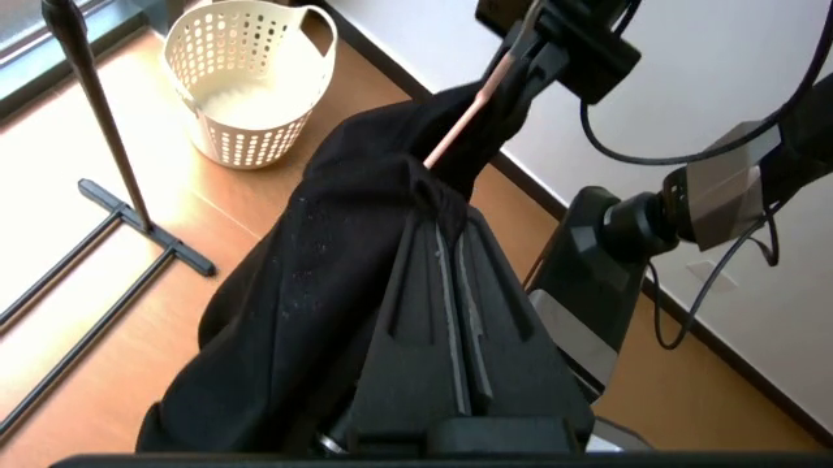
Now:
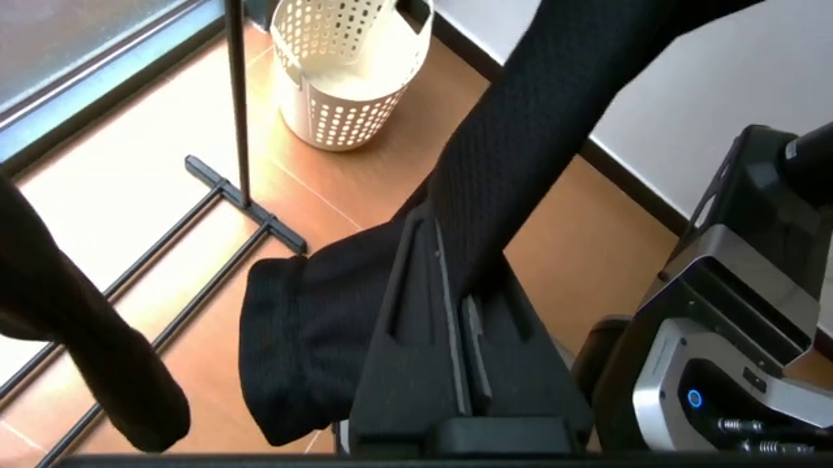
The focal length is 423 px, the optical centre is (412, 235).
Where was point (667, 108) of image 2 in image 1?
[566, 128]
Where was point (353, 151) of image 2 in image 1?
[263, 169]
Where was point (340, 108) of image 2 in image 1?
[241, 136]
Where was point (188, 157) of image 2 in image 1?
[81, 181]
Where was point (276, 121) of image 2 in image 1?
[183, 137]
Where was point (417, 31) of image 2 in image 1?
[322, 53]
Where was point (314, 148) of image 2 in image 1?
[222, 167]
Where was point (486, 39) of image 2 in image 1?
[400, 54]
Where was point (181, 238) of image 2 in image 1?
[77, 266]
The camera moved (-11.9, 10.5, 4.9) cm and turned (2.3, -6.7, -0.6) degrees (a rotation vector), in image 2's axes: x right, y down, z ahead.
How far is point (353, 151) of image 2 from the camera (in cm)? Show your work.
Match in image 1: (263, 169)
Lens distortion: small
Without the rotation = (263, 169) rotated by (-2.3, 6.7, 0.6) degrees = (318, 187)
Parallax in y = 187 − 151 = 36 px
Pixels from centre = 187 − 235 = -48 px
Depth = (focal length × move down − pixels from centre × move ahead) ÷ parallax = (423 × 10.5 − (-48) × 4.9) ÷ 36 = (4441.5 − (-235.2)) ÷ 36 = 4676.7 ÷ 36 = 129.9 cm
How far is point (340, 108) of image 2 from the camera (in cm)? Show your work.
Match in image 1: (241, 136)
Lens distortion: small
Without the rotation = (241, 136) rotated by (-2.3, 6.7, 0.6) degrees = (298, 156)
Parallax in y = 156 − 108 = 48 px
Pixels from centre = 156 − 235 = -79 px
Depth = (focal length × move down − pixels from centre × move ahead) ÷ parallax = (423 × 10.5 − (-79) × 4.9) ÷ 48 = (4441.5 − (-387.1)) ÷ 48 = 4828.6 ÷ 48 = 100.6 cm
